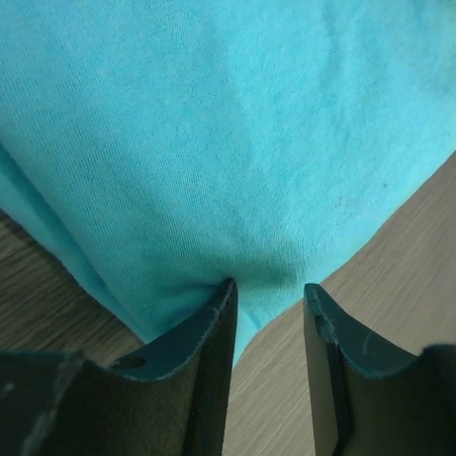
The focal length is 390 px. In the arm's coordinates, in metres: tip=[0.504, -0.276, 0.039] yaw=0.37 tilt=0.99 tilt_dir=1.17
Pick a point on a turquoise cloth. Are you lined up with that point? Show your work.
Turquoise cloth: pixel (184, 145)
Spot straight below the gripper: (266, 285)
Gap right in the image ~ -0.033 m
Gap up in the image ~ 0.053 m
Image right, in the arm's axes = (cos(yaw), sin(yaw)) = (cos(0.37), sin(0.37)) = (0.932, 0.362)
Image up, in the arm's axes = (-sin(yaw), cos(yaw)) = (-0.362, 0.932)
Move = gap right * image right + gap up * image up = -0.033 * (0.932, 0.362) + 0.053 * (-0.362, 0.932) = (-0.050, 0.037) m
Target = tip + move = (0.504, -0.276) + (-0.050, 0.037) = (0.454, -0.239) m
Length of the move = sqrt((-0.050)**2 + 0.037**2) = 0.062 m
Lined up (within 0.02 m)? 0.062 >= 0.02, so no
